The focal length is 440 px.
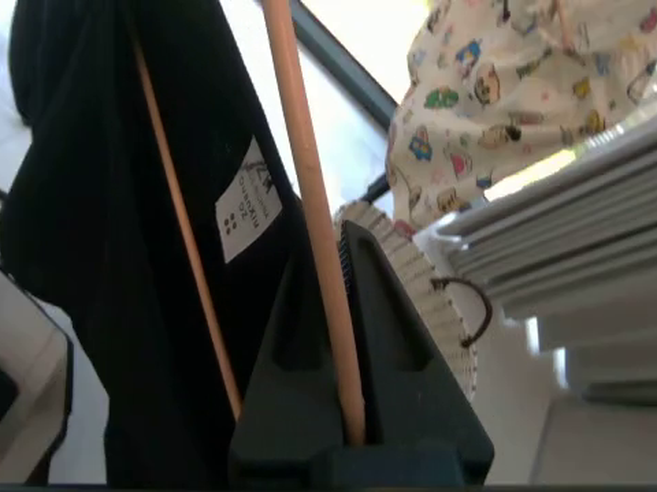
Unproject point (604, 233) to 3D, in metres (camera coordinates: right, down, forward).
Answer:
(1.151, -0.055, 1.941)

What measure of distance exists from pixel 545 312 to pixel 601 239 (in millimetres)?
536

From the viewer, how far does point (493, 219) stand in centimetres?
215.7

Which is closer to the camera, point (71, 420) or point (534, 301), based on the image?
point (71, 420)

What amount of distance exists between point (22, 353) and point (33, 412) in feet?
0.309

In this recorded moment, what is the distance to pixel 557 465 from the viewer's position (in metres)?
2.205

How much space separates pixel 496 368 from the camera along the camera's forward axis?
7.552 feet

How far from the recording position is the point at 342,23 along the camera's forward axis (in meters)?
2.046

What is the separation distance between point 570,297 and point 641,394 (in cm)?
66.6

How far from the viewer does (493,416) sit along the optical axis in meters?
2.182

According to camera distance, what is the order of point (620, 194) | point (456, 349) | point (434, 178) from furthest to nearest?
point (620, 194), point (456, 349), point (434, 178)

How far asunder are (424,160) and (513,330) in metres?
2.145

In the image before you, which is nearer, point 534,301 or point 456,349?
point 456,349

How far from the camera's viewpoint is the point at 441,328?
1.233 meters

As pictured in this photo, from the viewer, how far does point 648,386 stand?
2.333 m

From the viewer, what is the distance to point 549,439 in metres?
2.347

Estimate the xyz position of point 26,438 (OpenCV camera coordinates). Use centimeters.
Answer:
(-46.5, 29.7, 64.1)

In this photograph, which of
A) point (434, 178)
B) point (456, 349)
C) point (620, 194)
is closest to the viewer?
point (434, 178)

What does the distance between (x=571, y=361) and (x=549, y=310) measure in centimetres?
45.7

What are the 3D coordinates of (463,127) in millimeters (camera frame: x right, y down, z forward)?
(152, -135, 518)

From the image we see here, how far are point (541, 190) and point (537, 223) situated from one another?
0.585 ft

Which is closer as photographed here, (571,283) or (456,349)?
(456,349)

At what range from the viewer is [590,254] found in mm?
2035
